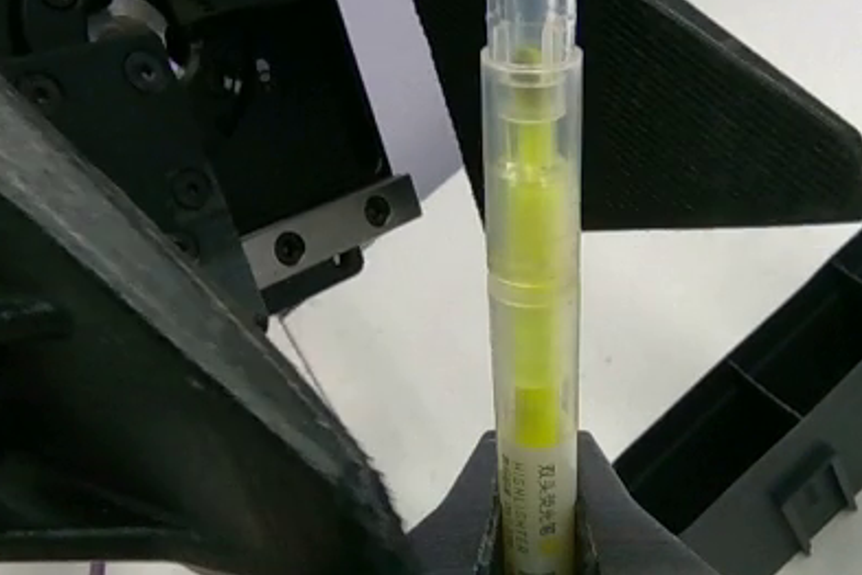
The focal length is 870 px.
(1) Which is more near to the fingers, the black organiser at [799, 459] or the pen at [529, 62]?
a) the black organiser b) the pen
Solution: b
